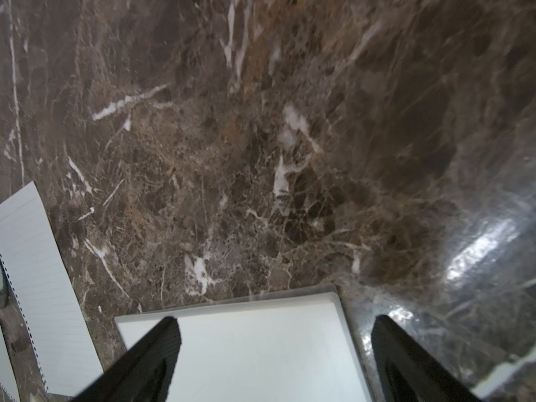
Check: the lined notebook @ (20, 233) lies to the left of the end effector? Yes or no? yes
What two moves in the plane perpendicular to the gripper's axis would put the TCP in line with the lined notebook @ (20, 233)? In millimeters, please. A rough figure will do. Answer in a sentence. Shift 310 mm to the left and 67 mm down.
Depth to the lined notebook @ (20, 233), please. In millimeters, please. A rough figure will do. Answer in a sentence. I'd say 271 mm.
